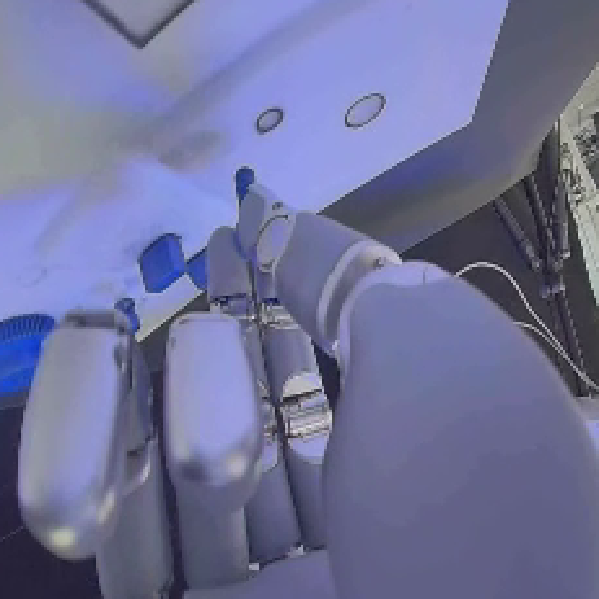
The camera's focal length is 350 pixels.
<question>Find the depth of pixel (182, 32). No need to be exact.</question>
<answer>9 centimeters</answer>
<question>Depth ordering question: pixel (86, 141) in front of pixel (317, 162) relative to the camera? Return a boolean.</question>
<answer>true</answer>
<question>Camera distance of pixel (172, 307)? No need to be exact.</question>
<answer>30 centimeters</answer>
<question>Pixel (392, 40) and pixel (198, 245): which is further from the camera?</question>
<answer>pixel (198, 245)</answer>
<question>Find the depth of pixel (234, 97). No need to be exact.</question>
<answer>12 centimeters</answer>
